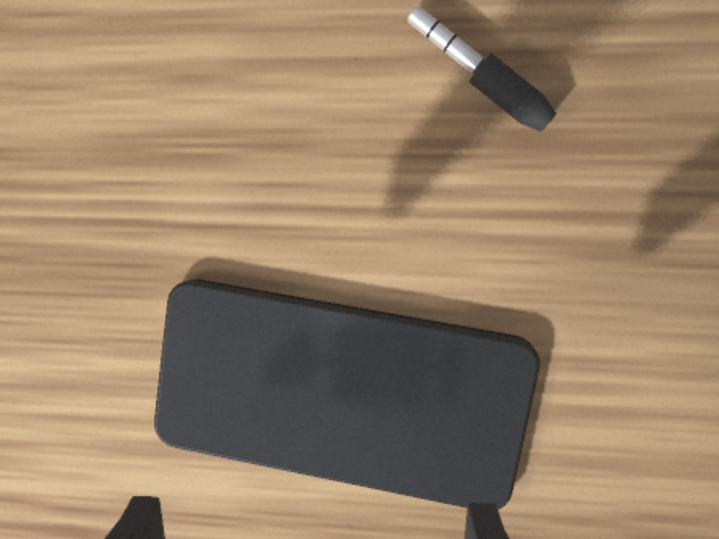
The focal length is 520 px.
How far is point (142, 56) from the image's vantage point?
7.67 inches

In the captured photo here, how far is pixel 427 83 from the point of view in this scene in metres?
0.187

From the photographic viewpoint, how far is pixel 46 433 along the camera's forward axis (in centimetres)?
21.8

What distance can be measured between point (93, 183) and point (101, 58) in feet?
0.156

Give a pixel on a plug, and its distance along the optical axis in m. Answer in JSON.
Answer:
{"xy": [489, 73], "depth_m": 0.174}

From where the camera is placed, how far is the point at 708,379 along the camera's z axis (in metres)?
0.191

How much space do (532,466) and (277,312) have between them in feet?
0.373

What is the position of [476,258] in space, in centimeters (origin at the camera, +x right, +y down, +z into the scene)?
(4.3, -0.4, 19.3)

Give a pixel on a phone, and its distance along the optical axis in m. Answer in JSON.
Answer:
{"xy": [344, 393], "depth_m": 0.195}

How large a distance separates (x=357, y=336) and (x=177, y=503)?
4.23 inches

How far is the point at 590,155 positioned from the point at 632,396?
0.294 ft

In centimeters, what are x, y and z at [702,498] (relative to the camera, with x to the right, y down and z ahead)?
(12.7, 8.5, 19.7)

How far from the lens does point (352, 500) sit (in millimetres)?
209

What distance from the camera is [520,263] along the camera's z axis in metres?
0.192

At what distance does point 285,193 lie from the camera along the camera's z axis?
19.6cm

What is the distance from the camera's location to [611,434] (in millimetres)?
197
